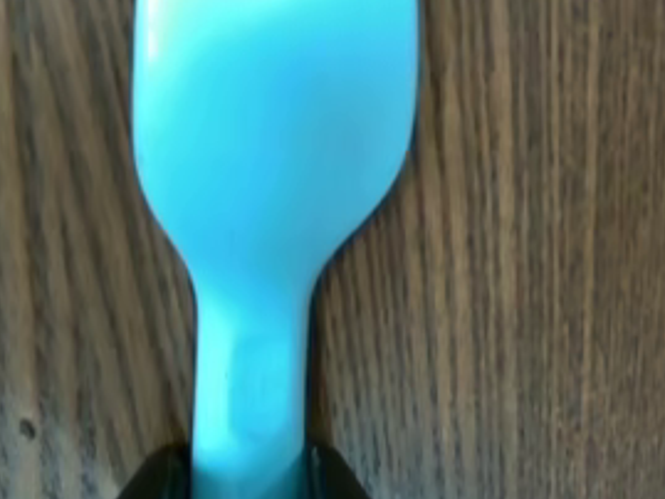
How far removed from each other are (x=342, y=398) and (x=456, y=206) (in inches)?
1.04

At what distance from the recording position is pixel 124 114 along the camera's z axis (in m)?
0.08

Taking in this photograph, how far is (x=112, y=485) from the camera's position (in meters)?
0.10

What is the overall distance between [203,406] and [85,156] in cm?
3.0

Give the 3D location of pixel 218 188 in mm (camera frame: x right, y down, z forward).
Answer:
(-11, -6, 79)

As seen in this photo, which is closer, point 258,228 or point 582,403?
point 258,228

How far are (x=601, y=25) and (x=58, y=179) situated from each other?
0.188ft

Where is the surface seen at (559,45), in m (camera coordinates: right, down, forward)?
(0.023, -0.021, 0.083)

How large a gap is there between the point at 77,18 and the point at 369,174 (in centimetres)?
3.2

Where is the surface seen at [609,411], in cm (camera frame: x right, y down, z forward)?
(3.3, 1.9, 10.2)

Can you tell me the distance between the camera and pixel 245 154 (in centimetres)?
7.8

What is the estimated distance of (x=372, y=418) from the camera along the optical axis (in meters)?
0.10

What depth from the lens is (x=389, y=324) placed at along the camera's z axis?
0.09 meters

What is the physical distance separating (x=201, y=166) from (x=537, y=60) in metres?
0.04

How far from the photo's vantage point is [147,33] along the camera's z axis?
73mm

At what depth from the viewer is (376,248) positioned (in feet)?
0.29

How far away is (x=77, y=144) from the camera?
0.08 m

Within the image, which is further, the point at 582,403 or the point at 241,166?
the point at 582,403

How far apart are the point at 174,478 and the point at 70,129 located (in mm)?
38

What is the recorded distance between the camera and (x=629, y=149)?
0.09 metres
